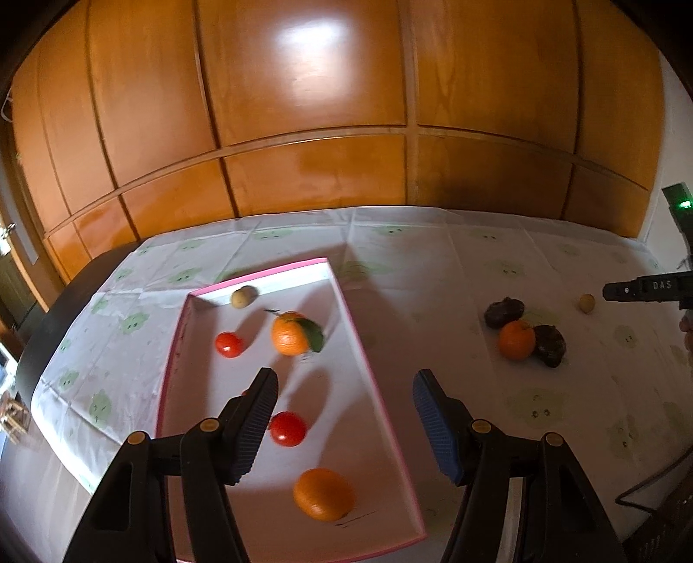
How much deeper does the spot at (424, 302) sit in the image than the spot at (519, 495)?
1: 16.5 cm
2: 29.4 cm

1

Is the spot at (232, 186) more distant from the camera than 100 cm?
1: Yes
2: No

2

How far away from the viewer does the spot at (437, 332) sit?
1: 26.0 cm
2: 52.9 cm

1

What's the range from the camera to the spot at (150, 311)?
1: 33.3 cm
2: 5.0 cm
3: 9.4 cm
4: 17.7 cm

1

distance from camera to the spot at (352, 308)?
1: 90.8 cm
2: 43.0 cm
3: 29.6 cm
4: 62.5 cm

3

